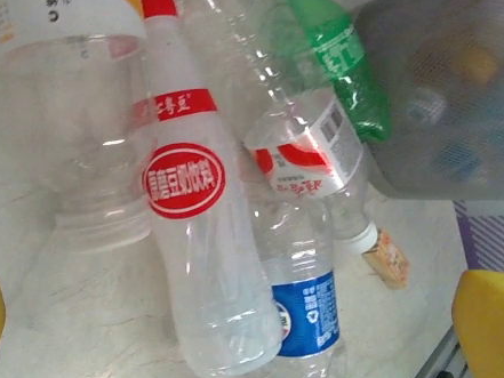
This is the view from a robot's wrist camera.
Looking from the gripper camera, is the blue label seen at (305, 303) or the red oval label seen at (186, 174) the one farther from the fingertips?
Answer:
The blue label
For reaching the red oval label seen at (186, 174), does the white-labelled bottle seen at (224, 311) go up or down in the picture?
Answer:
Up
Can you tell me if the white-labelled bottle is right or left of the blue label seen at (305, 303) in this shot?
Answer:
Left
